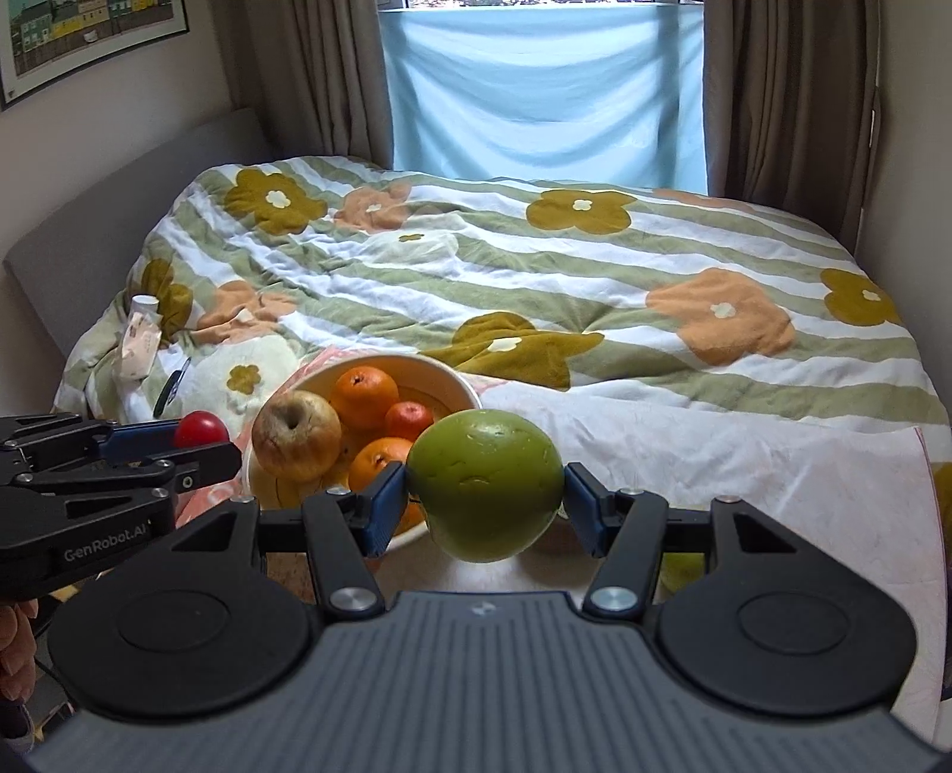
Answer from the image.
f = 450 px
**Depth estimate for the small red tomato near (200, 427), please. Say it as you would aloud.**
eighteen centimetres

**Set the gripper width for the large green fruit: how wide is it? Say it as you would aloud.**
four centimetres

**Where along the depth axis is the large green fruit, counting from the camera? Say it as you would aloud.**
twelve centimetres

**What's the distance from my viewpoint to the flowered quilt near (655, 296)? Say it as you would aloud.**
seventy-eight centimetres

